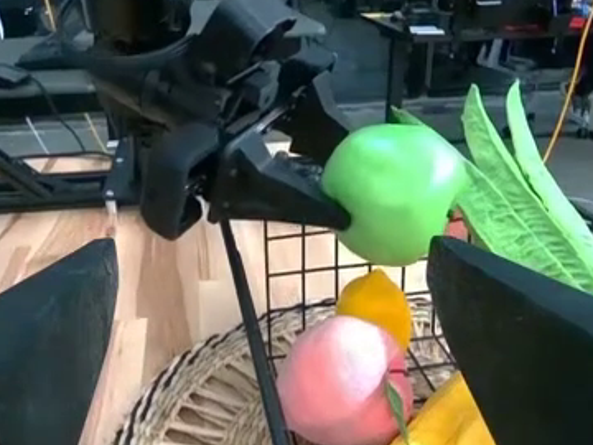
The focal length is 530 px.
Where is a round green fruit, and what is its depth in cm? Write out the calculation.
Pixel: (392, 177)
Edge pixels: (348, 248), (431, 131)
Apparent size = √((431 - 348)² + (248 - 131)²) = 143 px
Physical size ≈ 7.6 cm
Distance from the camera = focal length × physical size / apparent size = 530 × 7.6 / 143 = 28.2 cm
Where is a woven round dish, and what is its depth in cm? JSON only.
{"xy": [195, 421], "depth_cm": 33.8}
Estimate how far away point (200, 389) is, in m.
0.36
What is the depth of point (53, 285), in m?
0.08
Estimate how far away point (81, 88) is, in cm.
95.3
